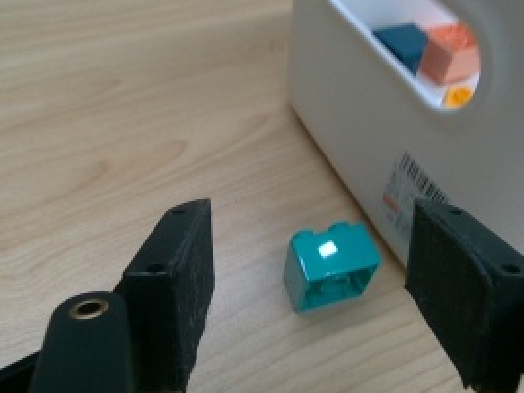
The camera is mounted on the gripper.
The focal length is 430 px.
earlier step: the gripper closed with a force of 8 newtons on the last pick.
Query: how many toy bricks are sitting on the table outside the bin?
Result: just one
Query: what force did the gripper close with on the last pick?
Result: it closed with a force of 8 newtons.
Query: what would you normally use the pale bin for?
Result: storing and carrying small things
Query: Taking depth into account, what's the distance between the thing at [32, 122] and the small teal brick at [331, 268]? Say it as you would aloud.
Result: one hundred eighty-three millimetres
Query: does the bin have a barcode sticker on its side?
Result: yes, it does
